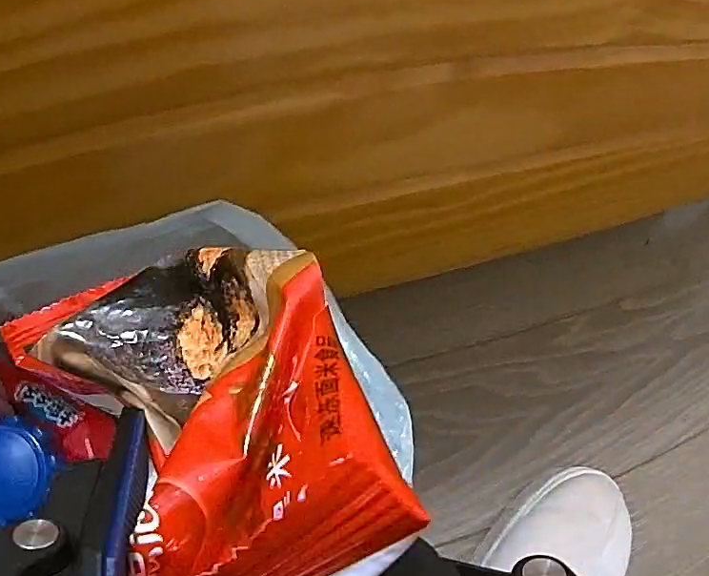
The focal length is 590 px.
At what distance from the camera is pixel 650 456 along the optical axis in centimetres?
44.6

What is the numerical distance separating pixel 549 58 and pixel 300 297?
20.6cm

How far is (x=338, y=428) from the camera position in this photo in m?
0.079

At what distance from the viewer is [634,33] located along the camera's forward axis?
0.251m

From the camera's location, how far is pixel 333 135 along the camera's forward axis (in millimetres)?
249

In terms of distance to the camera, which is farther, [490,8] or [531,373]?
[531,373]

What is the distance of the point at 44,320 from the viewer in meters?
0.146

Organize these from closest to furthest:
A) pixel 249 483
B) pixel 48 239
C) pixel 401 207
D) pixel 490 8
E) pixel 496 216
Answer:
pixel 249 483
pixel 490 8
pixel 48 239
pixel 401 207
pixel 496 216

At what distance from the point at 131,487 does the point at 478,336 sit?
0.415 metres

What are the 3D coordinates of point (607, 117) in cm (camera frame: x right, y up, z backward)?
(15.2, 9.4, -30.9)

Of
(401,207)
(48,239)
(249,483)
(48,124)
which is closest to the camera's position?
(249,483)

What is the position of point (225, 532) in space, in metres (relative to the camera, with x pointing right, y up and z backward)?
(-0.017, -0.036, -0.079)

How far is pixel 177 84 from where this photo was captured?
19.5 cm

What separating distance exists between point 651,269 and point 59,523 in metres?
0.574

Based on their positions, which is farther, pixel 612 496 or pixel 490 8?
pixel 612 496

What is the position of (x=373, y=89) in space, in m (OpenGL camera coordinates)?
(0.010, 0.080, -0.232)

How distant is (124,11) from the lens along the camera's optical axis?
160mm

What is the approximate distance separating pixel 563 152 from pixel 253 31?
0.695ft

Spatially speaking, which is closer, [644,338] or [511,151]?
[511,151]

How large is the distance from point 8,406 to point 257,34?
220 mm

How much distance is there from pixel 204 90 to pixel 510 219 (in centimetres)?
23.8

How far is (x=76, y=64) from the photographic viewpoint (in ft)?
0.556

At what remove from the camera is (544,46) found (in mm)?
242
